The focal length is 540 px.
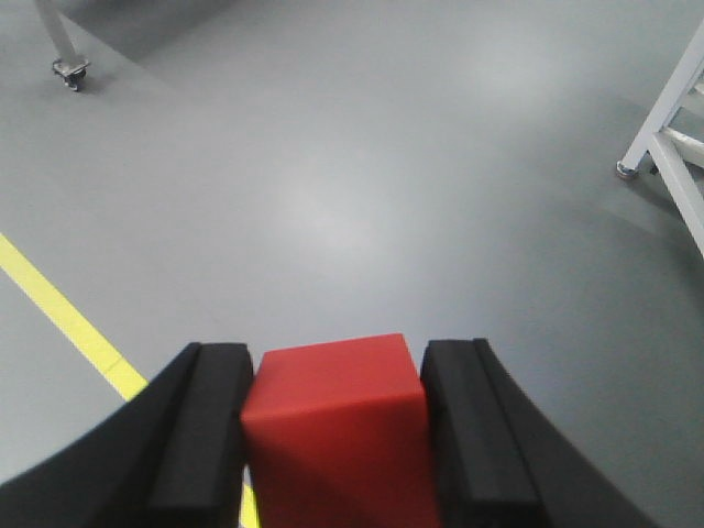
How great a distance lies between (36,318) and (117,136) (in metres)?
0.58

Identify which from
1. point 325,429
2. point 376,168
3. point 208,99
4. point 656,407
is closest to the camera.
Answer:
point 325,429

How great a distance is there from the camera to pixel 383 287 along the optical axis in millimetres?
1303

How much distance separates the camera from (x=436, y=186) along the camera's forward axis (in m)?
1.48

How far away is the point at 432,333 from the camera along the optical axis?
1.23m

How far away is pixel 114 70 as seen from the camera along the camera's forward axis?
1.76m

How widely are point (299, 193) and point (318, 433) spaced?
1383 mm

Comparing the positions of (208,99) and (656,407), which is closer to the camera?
(656,407)

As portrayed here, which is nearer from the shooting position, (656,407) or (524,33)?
(656,407)

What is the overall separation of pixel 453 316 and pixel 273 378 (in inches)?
46.49

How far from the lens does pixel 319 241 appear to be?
4.535 ft

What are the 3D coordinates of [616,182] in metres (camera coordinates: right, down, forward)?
(0.748, -0.161, 1.480)

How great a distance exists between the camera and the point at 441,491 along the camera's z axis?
4.01 inches

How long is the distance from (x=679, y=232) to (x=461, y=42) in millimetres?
919

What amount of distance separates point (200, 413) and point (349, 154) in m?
1.48

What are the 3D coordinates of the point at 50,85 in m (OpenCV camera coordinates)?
(-0.917, -0.494, 1.729)

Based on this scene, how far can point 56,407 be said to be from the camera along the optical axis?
45.68 inches

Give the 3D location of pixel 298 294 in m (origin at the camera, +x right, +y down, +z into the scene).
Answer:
(-0.099, 0.127, 1.297)

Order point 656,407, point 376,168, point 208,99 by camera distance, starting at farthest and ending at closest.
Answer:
point 208,99, point 376,168, point 656,407

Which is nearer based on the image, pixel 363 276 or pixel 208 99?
pixel 363 276

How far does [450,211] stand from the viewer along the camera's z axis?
1.43 m

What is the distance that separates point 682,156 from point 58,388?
157.2 centimetres

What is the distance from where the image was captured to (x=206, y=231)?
55.29 inches
